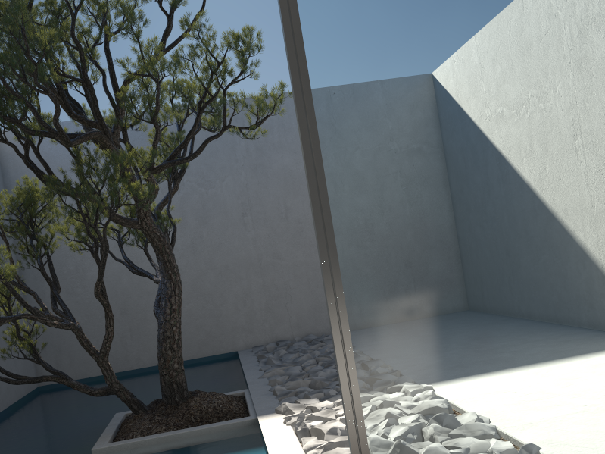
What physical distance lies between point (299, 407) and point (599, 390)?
101 inches

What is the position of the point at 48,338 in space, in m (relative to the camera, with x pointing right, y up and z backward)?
(-2.72, -1.19, -7.07)

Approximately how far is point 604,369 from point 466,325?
38cm

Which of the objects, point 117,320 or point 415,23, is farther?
point 117,320

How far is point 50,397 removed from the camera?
645 centimetres

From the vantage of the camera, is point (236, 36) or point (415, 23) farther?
point (236, 36)

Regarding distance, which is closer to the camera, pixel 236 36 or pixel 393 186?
pixel 393 186

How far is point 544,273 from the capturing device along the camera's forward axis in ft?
5.45

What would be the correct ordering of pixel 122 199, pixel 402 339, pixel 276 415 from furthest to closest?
pixel 276 415, pixel 122 199, pixel 402 339

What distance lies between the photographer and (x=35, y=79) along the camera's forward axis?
10.8 ft

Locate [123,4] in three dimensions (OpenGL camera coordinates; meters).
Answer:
(-1.05, 1.30, -4.02)

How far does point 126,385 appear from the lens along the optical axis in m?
6.46

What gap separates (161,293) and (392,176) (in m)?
3.09

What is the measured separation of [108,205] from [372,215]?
2.65 m

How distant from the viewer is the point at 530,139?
168 centimetres

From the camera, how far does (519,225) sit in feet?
5.45

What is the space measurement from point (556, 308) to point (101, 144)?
3435mm

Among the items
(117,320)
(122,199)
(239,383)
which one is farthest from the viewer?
(117,320)

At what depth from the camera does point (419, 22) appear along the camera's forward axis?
1.66 meters

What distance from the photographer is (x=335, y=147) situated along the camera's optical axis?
1610 millimetres

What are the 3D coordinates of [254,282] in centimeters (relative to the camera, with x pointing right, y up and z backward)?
(-54, -61, -740)

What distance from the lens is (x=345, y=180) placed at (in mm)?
1609

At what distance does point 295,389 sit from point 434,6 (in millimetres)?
3484
